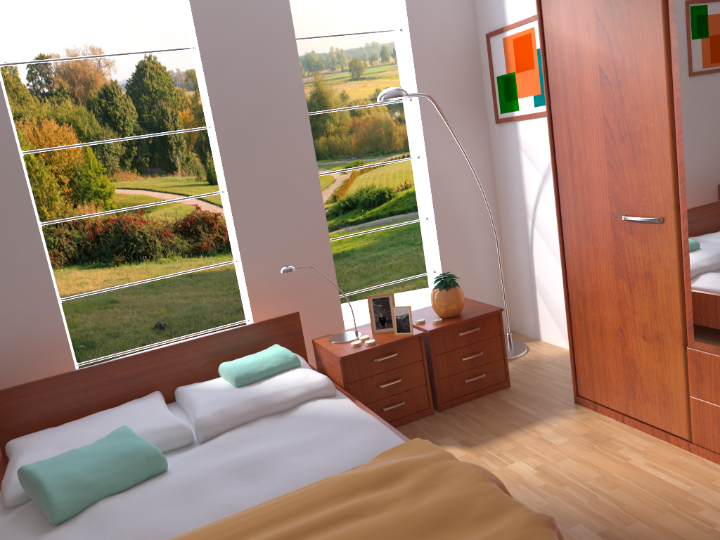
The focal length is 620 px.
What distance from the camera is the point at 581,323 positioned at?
2.78 metres

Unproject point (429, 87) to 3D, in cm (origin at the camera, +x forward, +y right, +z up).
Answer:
(362, 40, 106)

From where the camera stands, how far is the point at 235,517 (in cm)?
182

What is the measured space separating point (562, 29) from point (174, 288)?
377 centimetres

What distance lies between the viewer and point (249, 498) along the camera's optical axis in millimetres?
1972

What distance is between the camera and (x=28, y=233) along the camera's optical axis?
2.87m

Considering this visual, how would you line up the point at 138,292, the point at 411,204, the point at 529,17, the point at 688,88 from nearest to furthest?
the point at 688,88 < the point at 529,17 < the point at 138,292 < the point at 411,204

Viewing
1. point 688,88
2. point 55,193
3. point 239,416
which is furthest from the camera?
point 55,193

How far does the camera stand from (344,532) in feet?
5.47

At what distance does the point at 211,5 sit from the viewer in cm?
308

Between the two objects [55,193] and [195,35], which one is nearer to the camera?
[195,35]

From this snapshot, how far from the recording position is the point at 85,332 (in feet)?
16.2

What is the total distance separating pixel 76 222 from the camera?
4.82 metres

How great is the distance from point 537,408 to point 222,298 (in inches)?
125

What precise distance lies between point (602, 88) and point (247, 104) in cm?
173

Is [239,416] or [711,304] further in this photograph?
[239,416]

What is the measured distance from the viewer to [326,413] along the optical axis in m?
2.49

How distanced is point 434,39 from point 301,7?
2001mm

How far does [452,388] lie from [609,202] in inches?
46.5

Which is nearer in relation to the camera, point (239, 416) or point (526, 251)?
point (239, 416)

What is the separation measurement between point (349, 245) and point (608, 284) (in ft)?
10.5

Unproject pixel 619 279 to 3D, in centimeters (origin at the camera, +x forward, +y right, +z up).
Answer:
(252, 105, -4)

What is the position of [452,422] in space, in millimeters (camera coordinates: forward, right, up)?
(2941, 436, -721)
